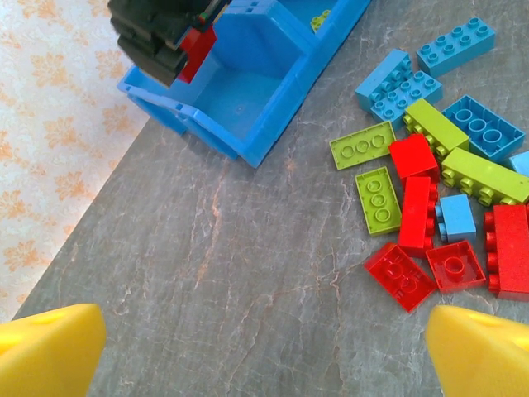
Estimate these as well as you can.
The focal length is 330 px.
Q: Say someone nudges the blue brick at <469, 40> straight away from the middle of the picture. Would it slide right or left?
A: right
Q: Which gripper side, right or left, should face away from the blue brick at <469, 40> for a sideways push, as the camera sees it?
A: left
